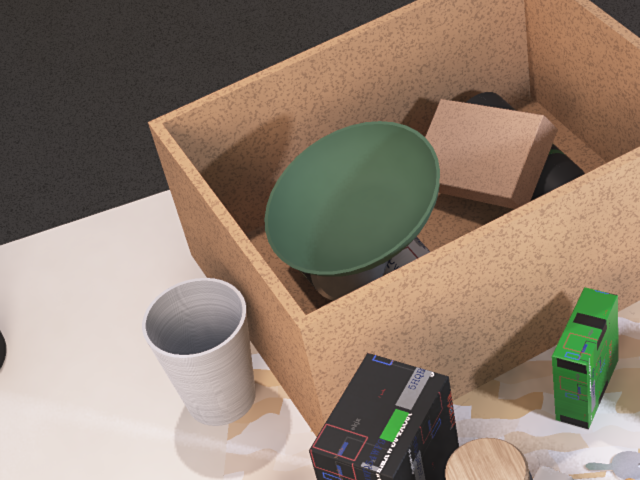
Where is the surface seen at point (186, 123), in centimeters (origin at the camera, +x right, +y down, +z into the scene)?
(-12.0, -10.4, 120.4)

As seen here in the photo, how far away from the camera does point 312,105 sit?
126.2cm

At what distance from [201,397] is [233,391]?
0.027m

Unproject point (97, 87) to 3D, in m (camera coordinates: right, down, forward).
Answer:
(-0.480, -0.329, 2.900)

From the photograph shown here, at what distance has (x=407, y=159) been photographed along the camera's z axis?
1.139 meters

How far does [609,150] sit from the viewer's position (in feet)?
4.234

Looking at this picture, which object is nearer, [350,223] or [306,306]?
[350,223]

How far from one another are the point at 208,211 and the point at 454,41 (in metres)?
0.333

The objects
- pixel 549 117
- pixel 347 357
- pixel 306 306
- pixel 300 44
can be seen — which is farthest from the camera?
pixel 300 44

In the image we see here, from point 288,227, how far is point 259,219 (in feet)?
0.572

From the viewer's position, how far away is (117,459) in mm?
1150

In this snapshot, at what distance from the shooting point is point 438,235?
4.178ft

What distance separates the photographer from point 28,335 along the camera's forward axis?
4.173ft

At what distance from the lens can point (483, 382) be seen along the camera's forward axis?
3.745ft

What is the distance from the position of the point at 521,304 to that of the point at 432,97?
30.4 centimetres

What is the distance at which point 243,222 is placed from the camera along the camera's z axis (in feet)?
4.291

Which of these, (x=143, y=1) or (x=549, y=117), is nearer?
(x=549, y=117)
